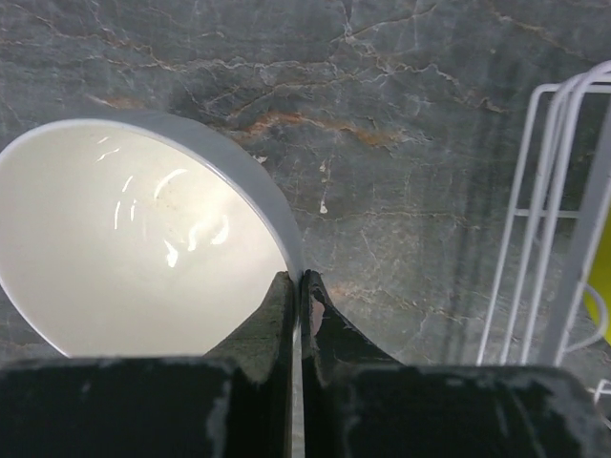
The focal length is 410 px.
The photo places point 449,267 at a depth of 25 cm.
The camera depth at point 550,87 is 22 cm.
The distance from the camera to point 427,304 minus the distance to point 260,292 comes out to 9 cm.
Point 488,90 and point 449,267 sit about 10 cm from each other.
